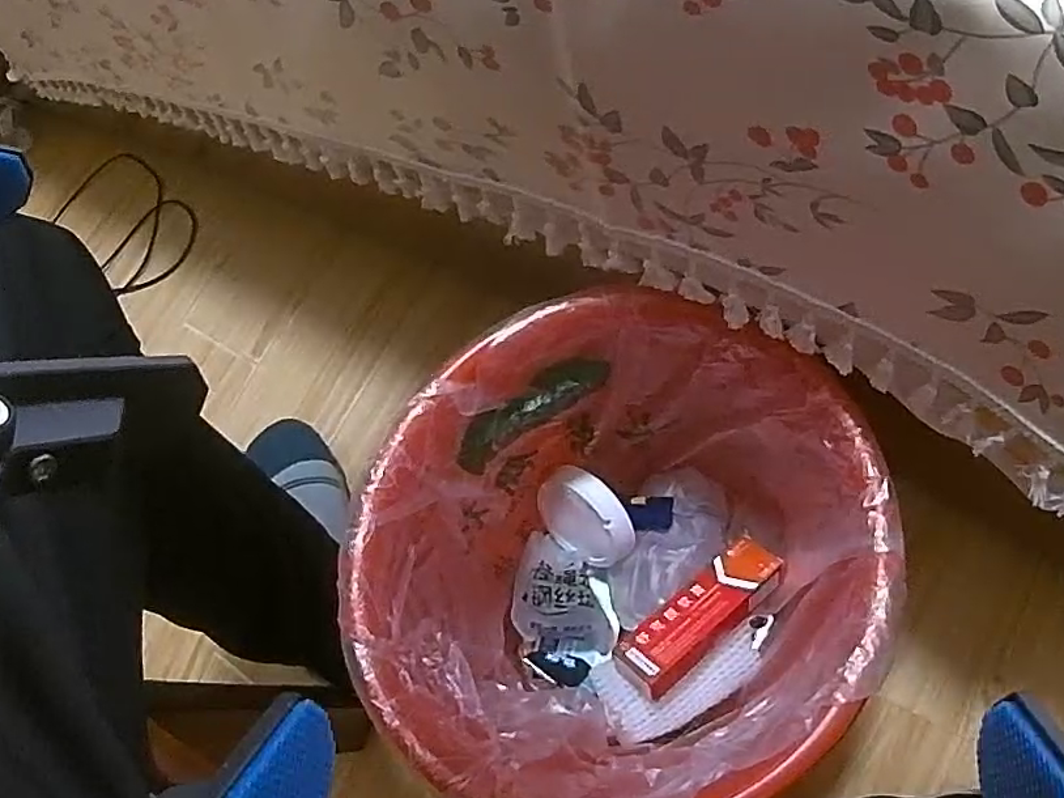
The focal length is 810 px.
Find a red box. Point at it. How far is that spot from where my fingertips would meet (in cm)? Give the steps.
Where the fingertips would meet: at (655, 700), depth ≈ 12.9 cm
Red box: at (720, 593), depth ≈ 58.7 cm
Forward = object depth - fingertip depth = 58.7 - 12.9 = 45.8 cm
Right of the fingertips ≈ 5.2 cm
Down from the fingertips ≈ 4.8 cm
Distance = √(forward² + right² + down²) = √(45.8² + 5.2² + 4.8²) = 46.3 cm
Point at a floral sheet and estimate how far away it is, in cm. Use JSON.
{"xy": [1003, 8], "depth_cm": 19.0}
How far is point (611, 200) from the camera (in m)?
0.376
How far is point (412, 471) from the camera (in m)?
0.452
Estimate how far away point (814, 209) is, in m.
0.311
